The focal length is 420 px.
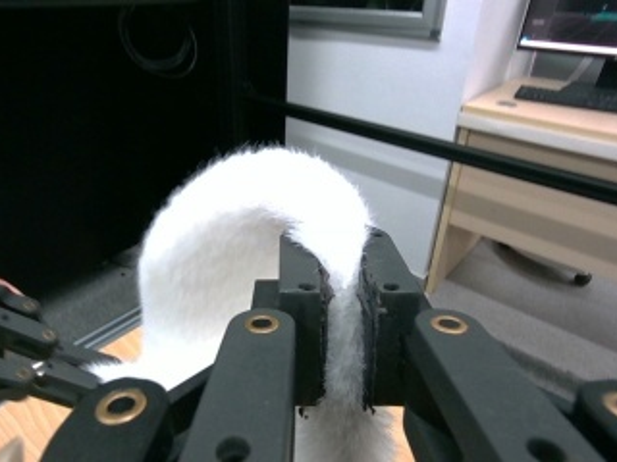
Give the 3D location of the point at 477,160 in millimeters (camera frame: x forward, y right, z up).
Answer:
(993, 395, 165)

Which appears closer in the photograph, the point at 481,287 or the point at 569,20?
the point at 569,20

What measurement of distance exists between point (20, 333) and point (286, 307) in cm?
20.0

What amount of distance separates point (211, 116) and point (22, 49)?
2.393ft

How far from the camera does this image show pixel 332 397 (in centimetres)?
8.9

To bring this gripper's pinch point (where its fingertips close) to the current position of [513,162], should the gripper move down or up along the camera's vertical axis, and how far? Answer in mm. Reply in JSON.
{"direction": "up", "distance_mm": 158}

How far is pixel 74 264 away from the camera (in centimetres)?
157.2

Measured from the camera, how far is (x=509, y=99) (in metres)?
1.346

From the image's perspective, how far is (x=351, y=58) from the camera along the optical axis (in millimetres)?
1411

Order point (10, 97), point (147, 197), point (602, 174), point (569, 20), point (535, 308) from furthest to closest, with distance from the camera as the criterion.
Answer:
point (147, 197), point (535, 308), point (569, 20), point (10, 97), point (602, 174)

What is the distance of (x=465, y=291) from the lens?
1.663 meters

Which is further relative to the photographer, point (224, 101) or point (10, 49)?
point (224, 101)

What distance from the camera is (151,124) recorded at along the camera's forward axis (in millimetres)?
1577

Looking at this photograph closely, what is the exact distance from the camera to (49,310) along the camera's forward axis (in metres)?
1.538

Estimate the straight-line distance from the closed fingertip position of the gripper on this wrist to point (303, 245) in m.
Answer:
0.013

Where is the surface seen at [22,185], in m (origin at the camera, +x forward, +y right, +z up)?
(1.306, -0.916, 0.145)

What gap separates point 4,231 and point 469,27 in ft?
5.050

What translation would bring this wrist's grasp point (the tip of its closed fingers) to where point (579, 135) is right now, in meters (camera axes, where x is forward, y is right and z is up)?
(0.991, 0.698, 0.255)

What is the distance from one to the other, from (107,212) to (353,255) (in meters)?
1.688

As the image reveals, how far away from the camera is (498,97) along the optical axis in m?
1.356

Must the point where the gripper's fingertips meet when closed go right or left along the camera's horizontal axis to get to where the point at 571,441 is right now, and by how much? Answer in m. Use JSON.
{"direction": "right", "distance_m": 0.024}

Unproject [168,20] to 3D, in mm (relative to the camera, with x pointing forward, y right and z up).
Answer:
(1428, -484, 731)

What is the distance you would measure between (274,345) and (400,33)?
4.551 ft

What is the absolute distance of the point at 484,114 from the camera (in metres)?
1.227

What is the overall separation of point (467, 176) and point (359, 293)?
1.379 metres

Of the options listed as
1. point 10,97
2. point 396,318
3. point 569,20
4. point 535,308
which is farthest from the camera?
point 535,308

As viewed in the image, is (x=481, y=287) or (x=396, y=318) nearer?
(x=396, y=318)
